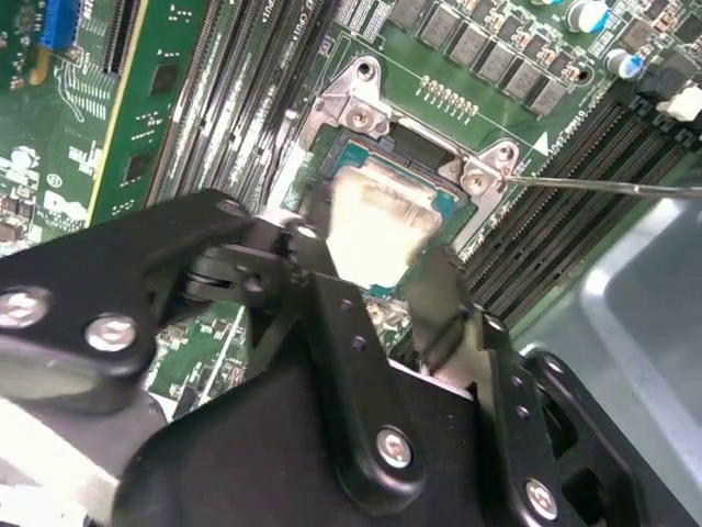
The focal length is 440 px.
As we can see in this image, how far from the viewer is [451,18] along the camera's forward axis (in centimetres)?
12.6

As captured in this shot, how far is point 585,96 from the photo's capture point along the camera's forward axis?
0.460 feet

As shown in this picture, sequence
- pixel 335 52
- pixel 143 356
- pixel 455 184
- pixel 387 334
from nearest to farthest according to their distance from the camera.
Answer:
pixel 143 356 → pixel 335 52 → pixel 455 184 → pixel 387 334

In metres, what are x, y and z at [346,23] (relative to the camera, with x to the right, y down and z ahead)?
(-0.001, -0.071, 0.129)

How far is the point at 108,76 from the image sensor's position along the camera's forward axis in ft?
0.45

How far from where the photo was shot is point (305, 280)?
3.67 inches

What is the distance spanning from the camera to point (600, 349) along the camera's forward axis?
0.16 metres

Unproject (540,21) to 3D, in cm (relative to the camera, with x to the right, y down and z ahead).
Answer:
(5.7, -7.1, 12.8)

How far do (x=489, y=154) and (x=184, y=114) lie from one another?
0.339 ft

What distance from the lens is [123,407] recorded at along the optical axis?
0.06 meters

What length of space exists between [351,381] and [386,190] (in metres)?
0.10

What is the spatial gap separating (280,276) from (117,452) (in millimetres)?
53

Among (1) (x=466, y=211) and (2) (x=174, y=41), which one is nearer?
(2) (x=174, y=41)

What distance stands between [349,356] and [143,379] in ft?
0.10

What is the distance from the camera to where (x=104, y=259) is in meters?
0.07

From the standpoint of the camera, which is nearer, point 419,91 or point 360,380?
point 360,380

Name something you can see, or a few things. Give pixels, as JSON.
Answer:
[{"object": "thin wire locking lever", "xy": [614, 187]}]

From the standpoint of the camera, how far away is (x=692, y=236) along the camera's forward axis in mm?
150
